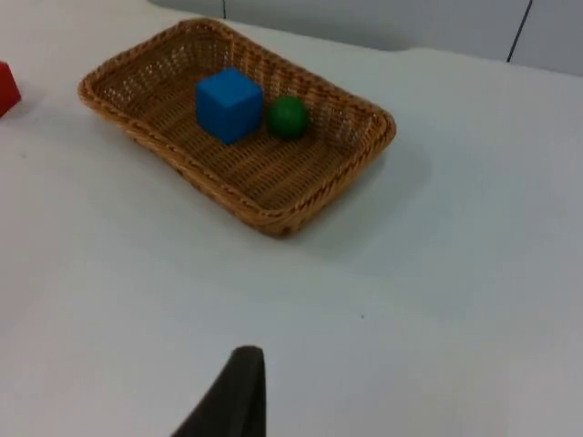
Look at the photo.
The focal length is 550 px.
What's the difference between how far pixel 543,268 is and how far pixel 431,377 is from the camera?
about 8 cm
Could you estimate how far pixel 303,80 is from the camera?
about 59 cm
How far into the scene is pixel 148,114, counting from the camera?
about 62 cm
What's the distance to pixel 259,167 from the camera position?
about 57 cm
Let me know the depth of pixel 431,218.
about 55 cm
